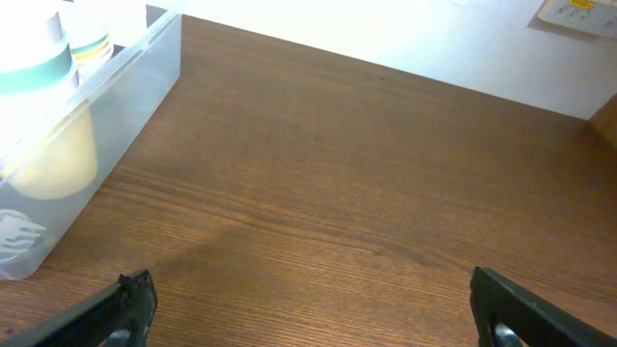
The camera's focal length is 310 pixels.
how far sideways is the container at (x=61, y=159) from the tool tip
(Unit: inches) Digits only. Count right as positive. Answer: -6
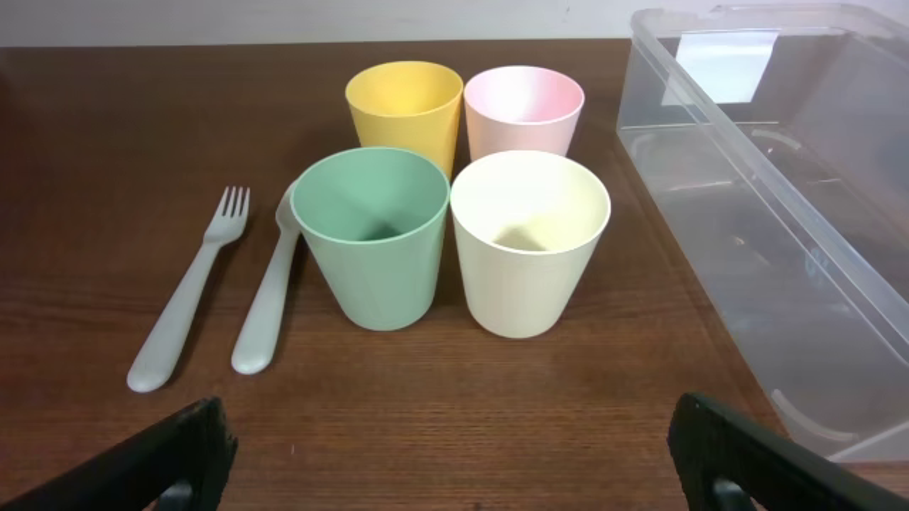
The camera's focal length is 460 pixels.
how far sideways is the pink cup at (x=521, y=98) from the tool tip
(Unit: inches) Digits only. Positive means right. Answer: +2
